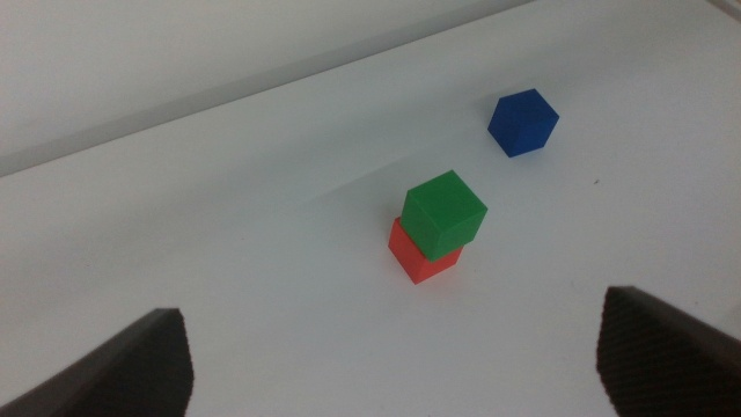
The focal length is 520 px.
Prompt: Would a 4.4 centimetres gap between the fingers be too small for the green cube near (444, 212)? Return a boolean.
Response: true

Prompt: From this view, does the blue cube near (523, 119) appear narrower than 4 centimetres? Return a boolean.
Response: false

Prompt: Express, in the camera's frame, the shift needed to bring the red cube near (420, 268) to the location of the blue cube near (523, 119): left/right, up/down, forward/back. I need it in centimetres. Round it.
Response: 12 centimetres right; 15 centimetres up; 11 centimetres forward

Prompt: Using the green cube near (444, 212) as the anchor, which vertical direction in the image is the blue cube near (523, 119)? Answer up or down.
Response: up

